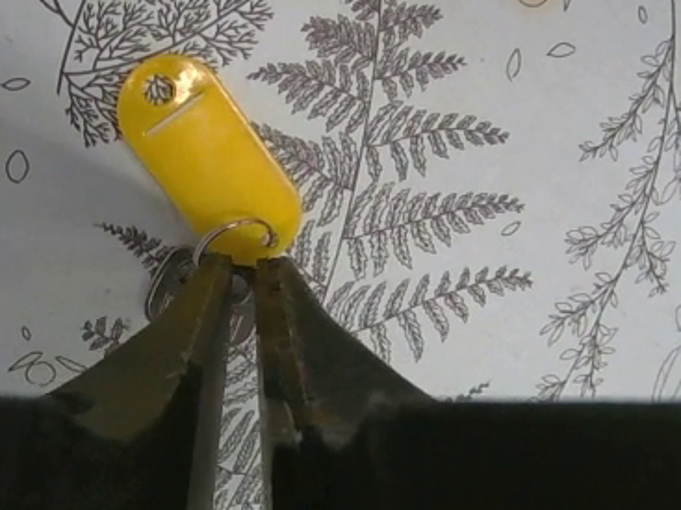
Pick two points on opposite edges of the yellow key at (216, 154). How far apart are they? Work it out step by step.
True span ≈ 2.2 cm
Edges: (163, 192), (253, 129)
Span in pixels = √((253 - 163)² + (192 - 129)²) = 110 px
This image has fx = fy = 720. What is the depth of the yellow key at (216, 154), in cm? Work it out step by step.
Depth = focal length × true span / span in pixels = 720 × 2.2 / 110 = 14.4 cm
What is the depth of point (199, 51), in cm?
14.5
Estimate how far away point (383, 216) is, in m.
0.16
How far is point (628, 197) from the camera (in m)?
0.18
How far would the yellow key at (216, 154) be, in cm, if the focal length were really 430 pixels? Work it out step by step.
Depth = focal length × true span / span in pixels = 430 × 2.2 / 110 = 8.6 cm
